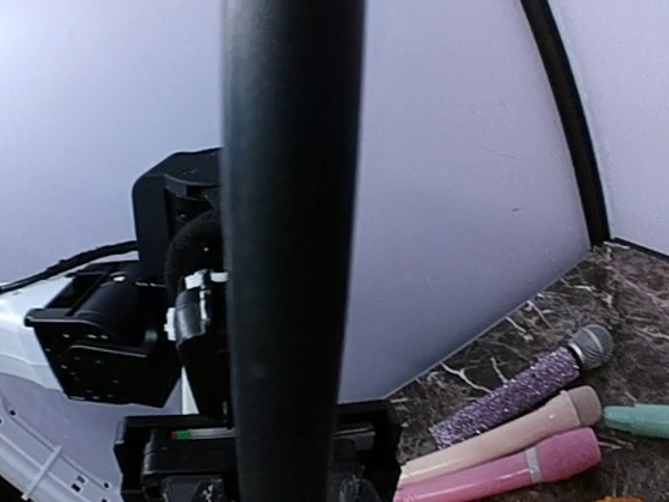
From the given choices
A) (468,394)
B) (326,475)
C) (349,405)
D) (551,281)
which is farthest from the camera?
(551,281)

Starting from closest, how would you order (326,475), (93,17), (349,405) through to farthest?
(326,475) < (349,405) < (93,17)

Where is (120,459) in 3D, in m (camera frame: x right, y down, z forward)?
(-0.071, 0.071, 0.141)

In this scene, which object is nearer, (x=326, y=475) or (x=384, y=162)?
(x=326, y=475)

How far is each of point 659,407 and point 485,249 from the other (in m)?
0.352

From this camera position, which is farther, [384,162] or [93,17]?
[384,162]

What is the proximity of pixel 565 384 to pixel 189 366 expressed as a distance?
499 millimetres

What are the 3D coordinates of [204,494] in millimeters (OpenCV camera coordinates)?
(-25, 48, 84)

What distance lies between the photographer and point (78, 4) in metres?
0.431

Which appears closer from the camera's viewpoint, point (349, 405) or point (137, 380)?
point (349, 405)

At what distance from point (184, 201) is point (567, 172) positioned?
68.8 centimetres

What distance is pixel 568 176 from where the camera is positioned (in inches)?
28.07

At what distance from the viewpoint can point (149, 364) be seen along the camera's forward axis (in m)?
0.214

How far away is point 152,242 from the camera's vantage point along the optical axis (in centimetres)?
20.3

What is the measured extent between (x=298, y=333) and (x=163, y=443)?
121 millimetres

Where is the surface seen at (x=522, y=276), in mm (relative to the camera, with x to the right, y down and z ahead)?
(298, 39, 725)

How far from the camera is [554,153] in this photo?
69.3 centimetres

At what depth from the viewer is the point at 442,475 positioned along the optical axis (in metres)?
0.444

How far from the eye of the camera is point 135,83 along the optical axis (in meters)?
0.478

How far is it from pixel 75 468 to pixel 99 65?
41.6 cm

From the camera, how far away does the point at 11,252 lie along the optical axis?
18.59 inches

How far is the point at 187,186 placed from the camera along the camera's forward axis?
180mm

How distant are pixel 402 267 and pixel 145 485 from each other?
538mm
